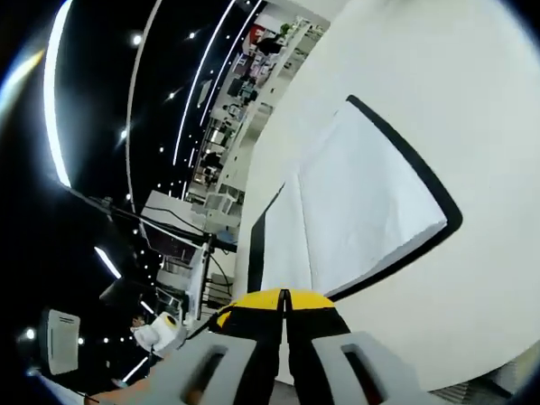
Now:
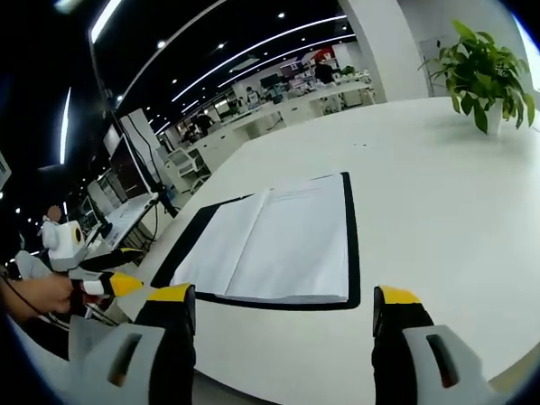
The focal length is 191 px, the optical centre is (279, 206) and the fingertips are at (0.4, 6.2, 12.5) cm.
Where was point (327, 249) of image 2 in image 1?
[387, 178]
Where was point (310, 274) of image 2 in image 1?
[388, 220]
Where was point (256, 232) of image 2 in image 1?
[309, 210]
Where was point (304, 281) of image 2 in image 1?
[387, 233]
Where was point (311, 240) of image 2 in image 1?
[365, 182]
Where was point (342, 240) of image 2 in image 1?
[396, 157]
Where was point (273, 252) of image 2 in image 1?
[336, 220]
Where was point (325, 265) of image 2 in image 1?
[398, 197]
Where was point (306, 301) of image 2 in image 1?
[403, 253]
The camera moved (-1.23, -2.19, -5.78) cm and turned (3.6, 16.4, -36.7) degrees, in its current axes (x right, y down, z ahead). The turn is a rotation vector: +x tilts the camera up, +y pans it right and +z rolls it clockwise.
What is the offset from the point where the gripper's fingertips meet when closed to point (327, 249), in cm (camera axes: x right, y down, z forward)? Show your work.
Same point in image 1: (387, 178)
Lens distortion: too large to triangulate
Estimated depth: about 27.0 cm
Right of the camera: about 7.0 cm
Down from the camera: about 6.3 cm
From the fingertips = (right, down, depth) - fingertips = (7.0, 6.3, 27.0) - (0.4, 6.2, 12.5) = (6.6, 0.1, 14.5) cm
Is that point where the fingertips would close? no
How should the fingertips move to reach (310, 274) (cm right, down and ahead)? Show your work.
Same point in image 1: (388, 220)
Lens distortion: too large to triangulate
Estimated depth: about 24.6 cm
Right of the camera: about 4.1 cm
Down from the camera: about 9.2 cm
From the fingertips = (right, down, depth) - fingertips = (4.1, 9.2, 24.6) - (0.4, 6.2, 12.5) = (3.7, 3.0, 12.1) cm
Is that point where the fingertips would close? no
